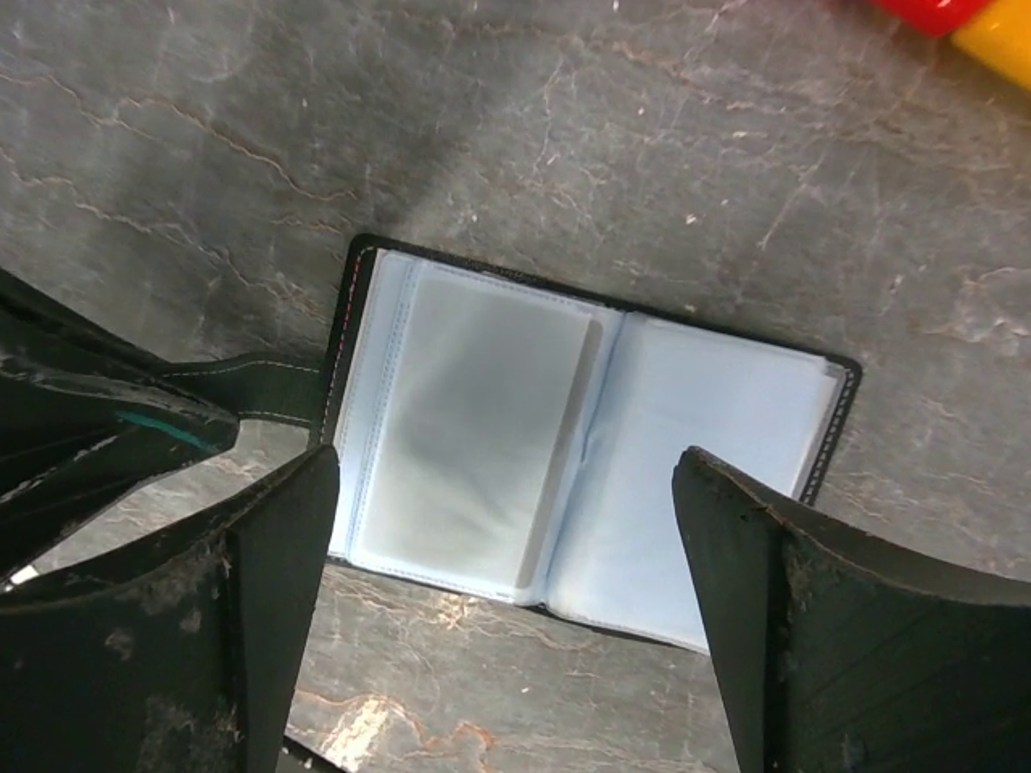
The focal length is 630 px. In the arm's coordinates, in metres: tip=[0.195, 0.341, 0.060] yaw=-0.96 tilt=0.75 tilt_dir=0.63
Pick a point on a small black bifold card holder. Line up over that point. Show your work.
Small black bifold card holder: at (580, 467)
Where the gripper would land: (506, 431)
Offset right in the image ≈ 0.022 m
Offset up in the image ≈ -0.010 m
Image right, in the arm's axes = (cos(yaw), sin(yaw)) = (cos(-0.96), sin(-0.96)) = (0.574, -0.819)
Image up, in the arm's axes = (-sin(yaw), cos(yaw)) = (0.819, 0.574)
Move = offset right × image right + offset up × image up = 0.022 × (0.574, -0.819) + (-0.010) × (0.819, 0.574) = (0.004, -0.024) m
Target = tip + move = (0.195, 0.341) + (0.004, -0.024) = (0.199, 0.317) m
Distance to move = √(0.004² + (-0.024)²) = 0.024 m
Already lined up (within 0.02 m)? 0.024 ≥ 0.02, so no
